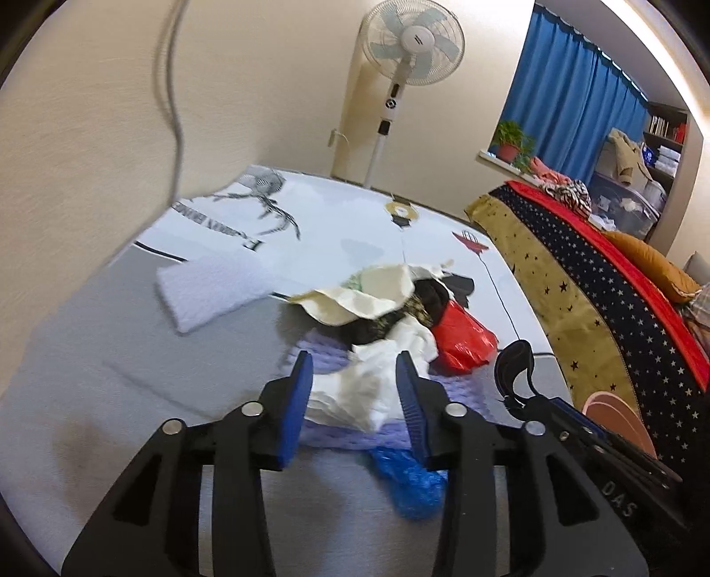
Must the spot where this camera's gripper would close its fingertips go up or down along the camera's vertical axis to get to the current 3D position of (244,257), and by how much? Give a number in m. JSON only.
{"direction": "up", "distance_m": 0.065}

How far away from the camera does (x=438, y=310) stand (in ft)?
0.622

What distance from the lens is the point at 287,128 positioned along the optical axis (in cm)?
55.1

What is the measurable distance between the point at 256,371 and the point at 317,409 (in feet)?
0.192

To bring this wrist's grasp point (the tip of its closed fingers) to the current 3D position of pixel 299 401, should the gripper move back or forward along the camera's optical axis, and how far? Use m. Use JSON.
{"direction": "back", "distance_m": 0.042}

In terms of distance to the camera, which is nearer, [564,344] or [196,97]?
[196,97]

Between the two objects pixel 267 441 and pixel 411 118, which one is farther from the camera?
pixel 411 118

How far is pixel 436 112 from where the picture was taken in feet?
3.784

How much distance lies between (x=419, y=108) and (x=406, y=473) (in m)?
1.481

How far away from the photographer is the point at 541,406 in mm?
121

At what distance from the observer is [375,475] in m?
0.129

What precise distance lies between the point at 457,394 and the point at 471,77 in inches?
59.86

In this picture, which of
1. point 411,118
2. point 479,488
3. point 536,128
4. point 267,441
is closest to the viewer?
point 479,488

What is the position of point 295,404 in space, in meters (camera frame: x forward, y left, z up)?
(0.084, 0.020, -0.038)

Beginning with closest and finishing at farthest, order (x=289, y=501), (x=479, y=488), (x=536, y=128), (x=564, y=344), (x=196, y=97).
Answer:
1. (x=479, y=488)
2. (x=289, y=501)
3. (x=196, y=97)
4. (x=564, y=344)
5. (x=536, y=128)

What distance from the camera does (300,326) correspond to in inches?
8.13

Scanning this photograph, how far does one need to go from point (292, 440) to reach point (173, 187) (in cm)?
31.1

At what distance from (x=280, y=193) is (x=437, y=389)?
39.3 cm

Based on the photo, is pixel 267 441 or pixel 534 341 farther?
pixel 534 341

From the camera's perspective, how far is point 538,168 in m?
1.484

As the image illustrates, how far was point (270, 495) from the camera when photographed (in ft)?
0.347

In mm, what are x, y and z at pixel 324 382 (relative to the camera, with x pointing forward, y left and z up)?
(132, 16, -47)

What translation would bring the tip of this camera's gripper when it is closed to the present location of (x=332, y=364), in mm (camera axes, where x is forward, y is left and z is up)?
(41, 14, -13)

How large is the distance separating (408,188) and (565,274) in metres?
1.088

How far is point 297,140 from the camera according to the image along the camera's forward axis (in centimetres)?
66.5

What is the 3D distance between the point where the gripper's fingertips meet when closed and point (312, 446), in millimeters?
58

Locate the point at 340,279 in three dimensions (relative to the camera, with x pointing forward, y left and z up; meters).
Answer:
(0.269, 0.014, 0.010)
